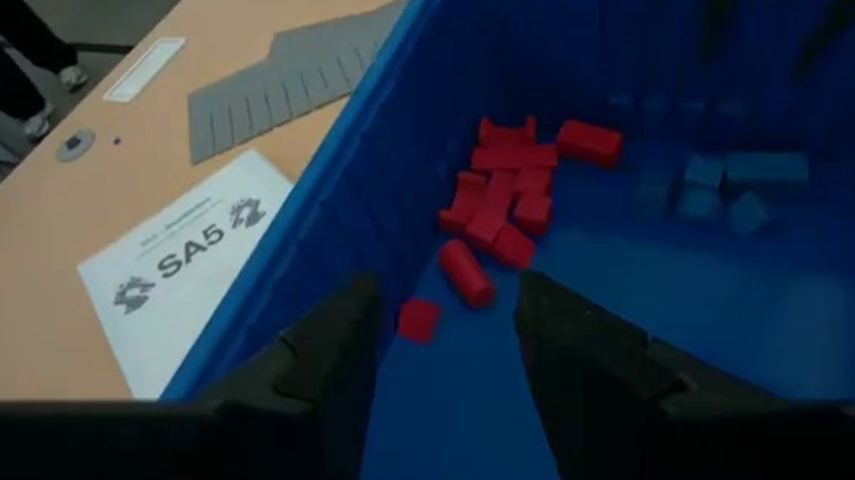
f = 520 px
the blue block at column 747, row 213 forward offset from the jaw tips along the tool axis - 32.1 centimetres
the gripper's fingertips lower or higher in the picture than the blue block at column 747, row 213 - Lower
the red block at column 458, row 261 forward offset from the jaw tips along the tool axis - 34.5 centimetres
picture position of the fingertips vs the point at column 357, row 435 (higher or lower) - Higher
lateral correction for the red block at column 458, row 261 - Right
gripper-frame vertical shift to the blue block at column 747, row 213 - Down by 10.6 centimetres
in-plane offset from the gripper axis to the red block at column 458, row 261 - Right by 3.7 centimetres / down by 16.4 centimetres
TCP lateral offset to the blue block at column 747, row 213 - Right by 28.4 centimetres
